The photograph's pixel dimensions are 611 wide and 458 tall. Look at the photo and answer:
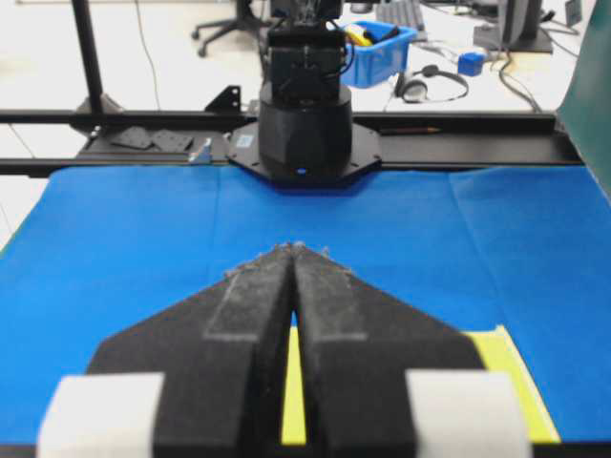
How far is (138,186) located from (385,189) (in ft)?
1.067

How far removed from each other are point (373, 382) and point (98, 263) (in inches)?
24.65

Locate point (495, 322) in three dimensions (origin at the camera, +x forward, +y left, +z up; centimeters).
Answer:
(60.0, -18.7, -8.1)

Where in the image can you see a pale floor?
[172,57]

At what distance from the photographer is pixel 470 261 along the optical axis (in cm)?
68.8

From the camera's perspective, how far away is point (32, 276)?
637mm

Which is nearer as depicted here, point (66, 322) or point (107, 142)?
point (66, 322)

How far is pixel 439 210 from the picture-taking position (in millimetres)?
787

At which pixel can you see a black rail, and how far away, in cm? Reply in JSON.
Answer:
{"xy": [477, 122], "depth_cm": 100.4}

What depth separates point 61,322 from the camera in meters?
0.576

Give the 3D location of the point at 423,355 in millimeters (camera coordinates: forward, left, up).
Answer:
(80, -16, -15)

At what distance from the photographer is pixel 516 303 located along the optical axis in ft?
2.055

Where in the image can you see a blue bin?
(387,52)

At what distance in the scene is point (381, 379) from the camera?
0.250 feet

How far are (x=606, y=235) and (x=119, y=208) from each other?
1.941ft

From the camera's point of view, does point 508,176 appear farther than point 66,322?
Yes

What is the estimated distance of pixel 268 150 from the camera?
32.74 inches

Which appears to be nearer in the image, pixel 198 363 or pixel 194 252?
pixel 198 363

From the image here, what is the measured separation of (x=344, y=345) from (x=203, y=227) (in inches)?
25.99

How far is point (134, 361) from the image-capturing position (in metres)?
0.078
